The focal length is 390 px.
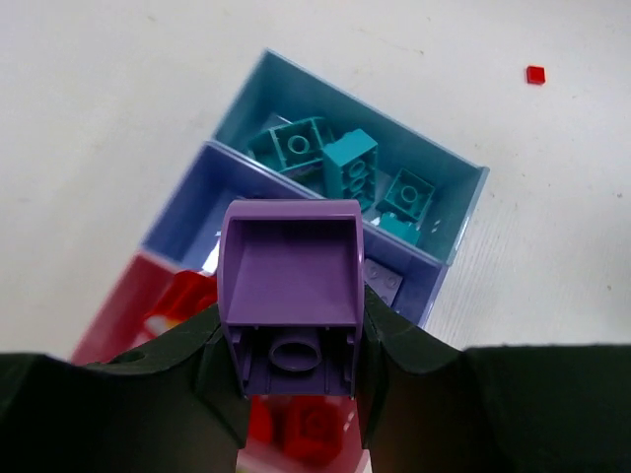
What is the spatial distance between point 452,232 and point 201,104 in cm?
21.3

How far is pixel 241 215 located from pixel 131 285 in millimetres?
159

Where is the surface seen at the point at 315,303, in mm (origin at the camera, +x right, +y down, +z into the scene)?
(-1, 14, 92)

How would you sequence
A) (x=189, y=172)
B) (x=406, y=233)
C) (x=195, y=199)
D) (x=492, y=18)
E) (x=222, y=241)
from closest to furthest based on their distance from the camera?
(x=222, y=241), (x=189, y=172), (x=195, y=199), (x=406, y=233), (x=492, y=18)

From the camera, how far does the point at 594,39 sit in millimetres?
384

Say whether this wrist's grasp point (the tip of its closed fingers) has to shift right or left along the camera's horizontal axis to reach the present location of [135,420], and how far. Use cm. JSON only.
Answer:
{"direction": "left", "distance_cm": 2.0}

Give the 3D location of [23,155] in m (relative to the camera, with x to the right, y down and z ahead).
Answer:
(-0.213, -0.063, 0.275)

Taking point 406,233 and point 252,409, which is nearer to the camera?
point 252,409

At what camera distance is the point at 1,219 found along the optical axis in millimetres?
265

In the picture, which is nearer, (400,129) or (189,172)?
(189,172)

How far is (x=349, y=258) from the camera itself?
0.324 feet

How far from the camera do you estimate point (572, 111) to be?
36.5cm

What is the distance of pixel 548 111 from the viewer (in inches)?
14.17

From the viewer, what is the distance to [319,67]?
0.328 metres

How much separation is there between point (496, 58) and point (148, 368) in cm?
40.5

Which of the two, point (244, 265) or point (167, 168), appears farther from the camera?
point (167, 168)

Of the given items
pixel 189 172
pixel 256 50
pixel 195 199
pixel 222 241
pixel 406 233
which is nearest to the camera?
pixel 222 241

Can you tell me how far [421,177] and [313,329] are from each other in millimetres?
226

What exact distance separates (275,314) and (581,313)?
34.0 cm

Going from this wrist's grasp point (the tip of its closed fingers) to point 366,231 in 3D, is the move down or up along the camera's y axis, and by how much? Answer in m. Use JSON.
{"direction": "up", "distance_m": 0.023}

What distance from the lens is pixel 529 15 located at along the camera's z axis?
1.235 feet

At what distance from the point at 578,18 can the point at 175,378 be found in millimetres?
498

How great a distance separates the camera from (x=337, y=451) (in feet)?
0.773

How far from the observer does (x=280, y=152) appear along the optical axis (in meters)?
0.261

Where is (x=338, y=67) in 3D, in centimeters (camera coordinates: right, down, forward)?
(1.7, -15.0, 33.1)

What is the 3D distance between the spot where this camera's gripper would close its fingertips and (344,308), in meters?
0.059

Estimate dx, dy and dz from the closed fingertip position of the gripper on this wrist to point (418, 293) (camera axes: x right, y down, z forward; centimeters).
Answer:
(7.1, 1.7, 10.0)
